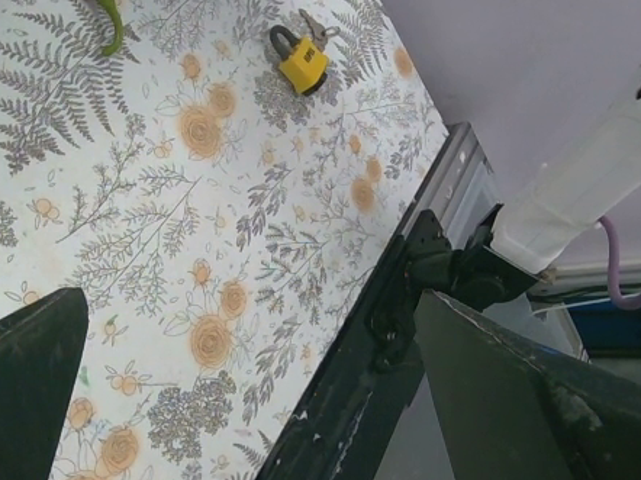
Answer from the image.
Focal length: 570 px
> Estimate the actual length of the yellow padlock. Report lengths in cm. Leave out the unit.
7.1
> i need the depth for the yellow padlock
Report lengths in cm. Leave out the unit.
54.0
